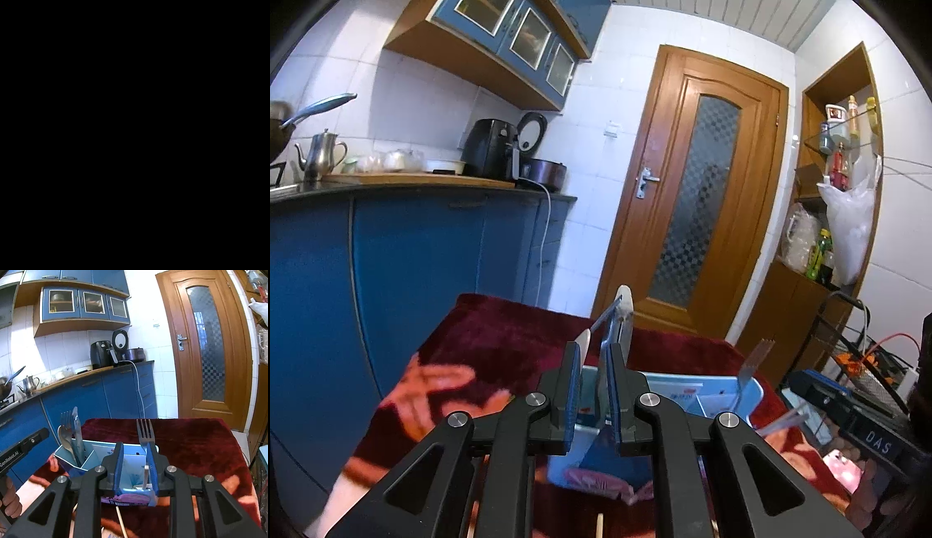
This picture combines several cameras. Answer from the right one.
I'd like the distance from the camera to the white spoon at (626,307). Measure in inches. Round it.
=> Around 7 inches.
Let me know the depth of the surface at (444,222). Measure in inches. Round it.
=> Estimated at 23 inches.
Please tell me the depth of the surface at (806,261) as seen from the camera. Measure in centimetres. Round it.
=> 91 centimetres or so.
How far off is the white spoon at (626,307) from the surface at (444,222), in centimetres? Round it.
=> Best guess: 62 centimetres.
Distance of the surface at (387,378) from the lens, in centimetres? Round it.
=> That's 50 centimetres.
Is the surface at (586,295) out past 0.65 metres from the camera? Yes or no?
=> yes
